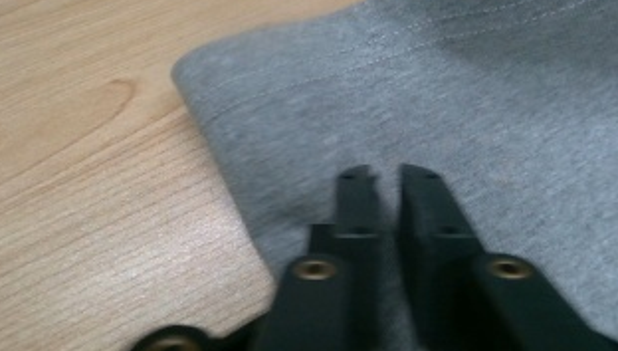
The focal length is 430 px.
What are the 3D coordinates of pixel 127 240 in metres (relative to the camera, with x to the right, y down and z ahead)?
(-0.048, 0.017, 0.118)

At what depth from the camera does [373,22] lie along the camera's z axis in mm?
132

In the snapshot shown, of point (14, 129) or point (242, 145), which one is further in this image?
point (14, 129)

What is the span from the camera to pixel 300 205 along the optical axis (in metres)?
0.10

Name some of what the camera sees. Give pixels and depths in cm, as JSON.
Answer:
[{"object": "grey cloth", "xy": [537, 108], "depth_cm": 11.0}]

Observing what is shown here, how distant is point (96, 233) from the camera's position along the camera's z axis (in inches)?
4.70

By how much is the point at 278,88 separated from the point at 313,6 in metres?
0.05

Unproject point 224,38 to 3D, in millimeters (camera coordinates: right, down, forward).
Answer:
(-24, -39, 126)

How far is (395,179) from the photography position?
0.10 metres

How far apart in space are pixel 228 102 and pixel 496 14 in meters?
0.09

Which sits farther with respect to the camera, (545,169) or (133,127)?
(133,127)

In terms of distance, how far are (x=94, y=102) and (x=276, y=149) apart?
0.227 feet

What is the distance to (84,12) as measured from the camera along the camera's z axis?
0.15 meters

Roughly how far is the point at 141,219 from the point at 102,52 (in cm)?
6.2

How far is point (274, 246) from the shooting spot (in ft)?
0.32

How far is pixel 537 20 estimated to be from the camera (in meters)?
0.13

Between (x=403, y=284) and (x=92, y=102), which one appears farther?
(x=92, y=102)

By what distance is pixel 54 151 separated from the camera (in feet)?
0.43
